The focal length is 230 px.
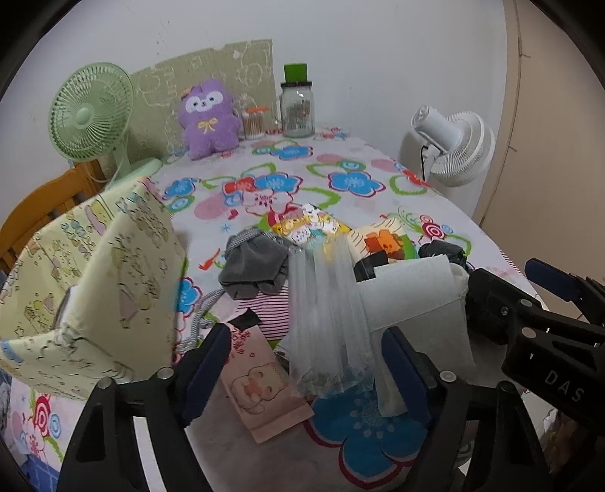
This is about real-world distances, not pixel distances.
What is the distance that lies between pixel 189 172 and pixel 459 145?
74.8 centimetres

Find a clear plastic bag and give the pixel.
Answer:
(329, 314)

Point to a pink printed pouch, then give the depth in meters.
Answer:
[261, 382], 0.129 meters

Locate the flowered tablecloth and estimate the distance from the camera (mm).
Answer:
[287,177], 337 mm

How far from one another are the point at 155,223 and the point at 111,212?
0.06 meters

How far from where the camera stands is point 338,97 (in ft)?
1.85

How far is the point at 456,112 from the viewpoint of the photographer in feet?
2.14

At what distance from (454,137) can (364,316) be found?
0.73m

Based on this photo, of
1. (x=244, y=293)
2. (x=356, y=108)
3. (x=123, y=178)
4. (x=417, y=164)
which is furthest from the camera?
(x=417, y=164)

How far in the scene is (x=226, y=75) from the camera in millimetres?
439

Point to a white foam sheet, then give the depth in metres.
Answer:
[412, 295], 0.127 metres

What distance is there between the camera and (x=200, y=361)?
0.08 metres

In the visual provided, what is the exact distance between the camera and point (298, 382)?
120 millimetres

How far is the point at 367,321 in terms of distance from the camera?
0.13m

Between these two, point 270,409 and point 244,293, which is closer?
point 270,409

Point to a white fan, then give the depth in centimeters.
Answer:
[458, 147], 53.9 centimeters

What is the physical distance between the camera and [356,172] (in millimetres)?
345

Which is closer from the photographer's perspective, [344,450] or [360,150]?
[344,450]

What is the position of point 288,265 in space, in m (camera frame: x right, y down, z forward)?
(-0.012, 0.000, 0.178)

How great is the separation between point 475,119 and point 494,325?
0.72 meters

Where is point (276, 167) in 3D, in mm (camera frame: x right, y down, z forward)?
(-47, -166, 371)

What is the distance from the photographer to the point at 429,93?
23.08 inches

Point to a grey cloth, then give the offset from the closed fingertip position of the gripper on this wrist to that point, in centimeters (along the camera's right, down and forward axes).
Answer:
[253,270], offset (-3.7, -3.1, 3.9)
